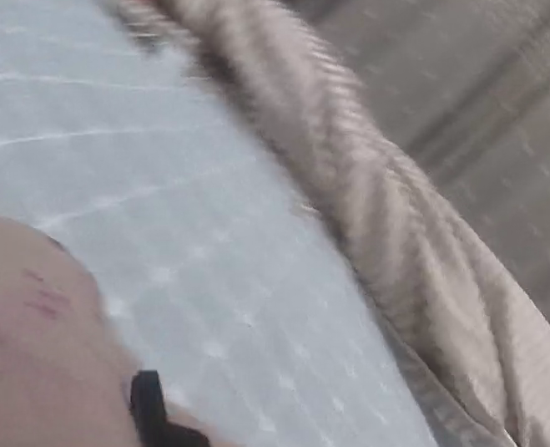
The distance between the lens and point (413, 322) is 77.4 centimetres.
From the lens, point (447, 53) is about 210.3 centimetres away.
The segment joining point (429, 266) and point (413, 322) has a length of 8.8 centimetres.
